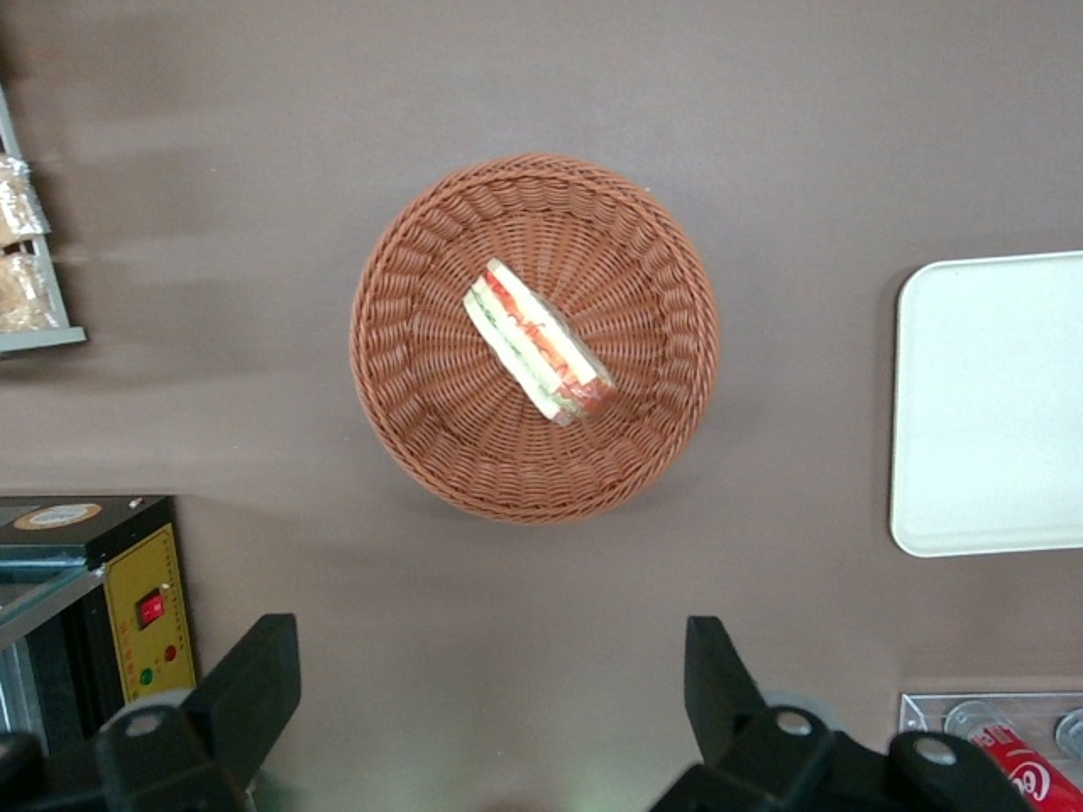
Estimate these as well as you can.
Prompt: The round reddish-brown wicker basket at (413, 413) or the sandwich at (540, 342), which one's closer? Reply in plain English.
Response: Of the sandwich at (540, 342) and the round reddish-brown wicker basket at (413, 413), the shallower in depth is the sandwich.

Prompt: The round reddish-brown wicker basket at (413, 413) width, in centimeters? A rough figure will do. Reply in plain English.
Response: The width across the round reddish-brown wicker basket at (413, 413) works out to 29 centimeters.

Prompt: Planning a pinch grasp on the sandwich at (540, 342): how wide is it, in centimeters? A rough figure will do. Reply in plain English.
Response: Side to side, the width of the sandwich at (540, 342) is about 5 centimeters.

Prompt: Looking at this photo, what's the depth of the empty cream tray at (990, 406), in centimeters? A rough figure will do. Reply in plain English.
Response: In camera coordinates, the empty cream tray at (990, 406) has a depth of 58 centimeters.

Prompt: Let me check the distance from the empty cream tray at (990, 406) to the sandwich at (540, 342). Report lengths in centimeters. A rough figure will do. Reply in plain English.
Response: The empty cream tray at (990, 406) and the sandwich at (540, 342) sit about 41 centimeters from each other.

